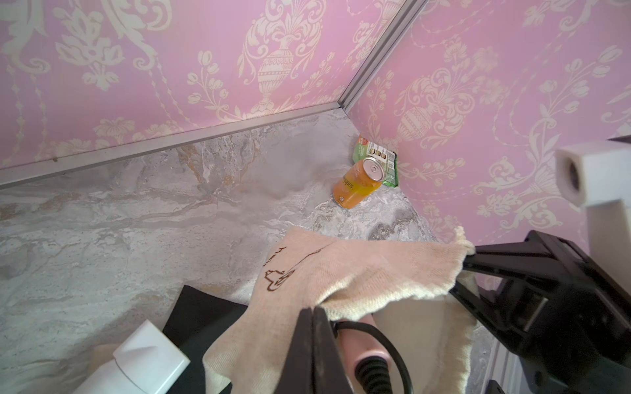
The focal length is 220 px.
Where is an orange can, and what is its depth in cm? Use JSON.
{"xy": [362, 179], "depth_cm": 42.9}
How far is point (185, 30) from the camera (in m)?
0.293
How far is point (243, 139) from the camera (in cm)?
47.2
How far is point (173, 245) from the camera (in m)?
0.331
